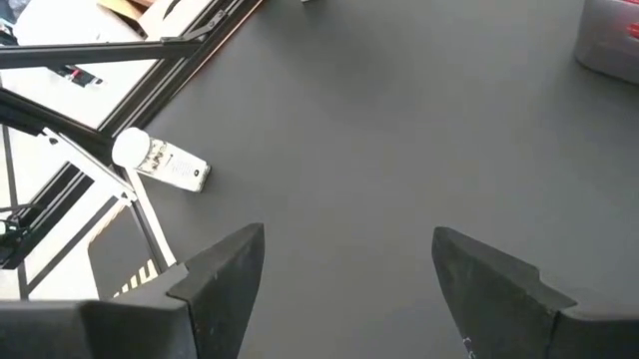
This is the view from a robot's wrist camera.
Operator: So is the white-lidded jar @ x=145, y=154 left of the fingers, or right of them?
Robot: left
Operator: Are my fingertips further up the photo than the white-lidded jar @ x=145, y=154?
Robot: no
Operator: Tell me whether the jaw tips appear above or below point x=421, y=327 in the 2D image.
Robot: above
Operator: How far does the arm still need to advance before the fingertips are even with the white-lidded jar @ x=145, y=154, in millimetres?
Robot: approx. 245 millimetres
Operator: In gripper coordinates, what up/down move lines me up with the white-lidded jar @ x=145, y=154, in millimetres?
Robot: 41 millimetres down
